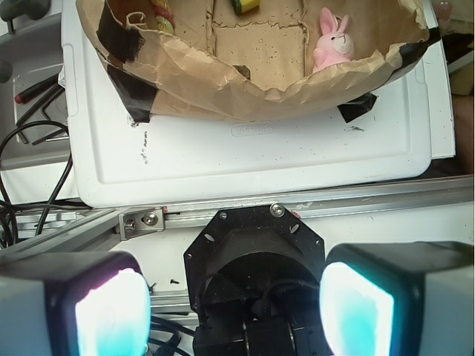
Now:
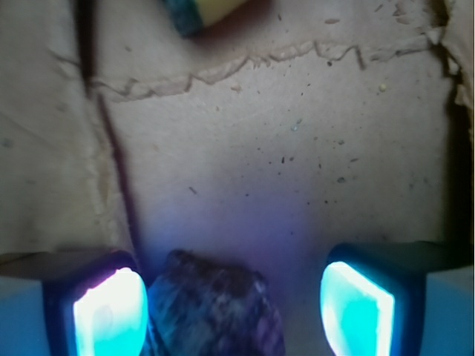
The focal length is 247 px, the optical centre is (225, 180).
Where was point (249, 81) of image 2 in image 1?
[250, 28]
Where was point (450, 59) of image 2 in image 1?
[304, 27]
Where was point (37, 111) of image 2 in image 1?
[195, 24]
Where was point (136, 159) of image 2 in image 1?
[218, 42]
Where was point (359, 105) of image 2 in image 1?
[277, 37]
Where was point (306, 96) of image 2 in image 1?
[264, 33]
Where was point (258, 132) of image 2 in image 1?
[251, 40]
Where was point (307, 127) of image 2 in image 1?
[263, 41]
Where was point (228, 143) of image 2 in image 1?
[243, 42]
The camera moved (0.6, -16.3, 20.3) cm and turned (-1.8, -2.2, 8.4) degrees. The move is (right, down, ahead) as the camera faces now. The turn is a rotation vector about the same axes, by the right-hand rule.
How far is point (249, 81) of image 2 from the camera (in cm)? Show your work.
Match in image 1: (250, 28)
Lens distortion: too large to triangulate
Depth by eye ≈ 7.3 cm
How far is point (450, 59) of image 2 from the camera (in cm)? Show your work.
Match in image 1: (304, 27)
Lens distortion: too large to triangulate
Depth by eye ≈ 6.6 cm
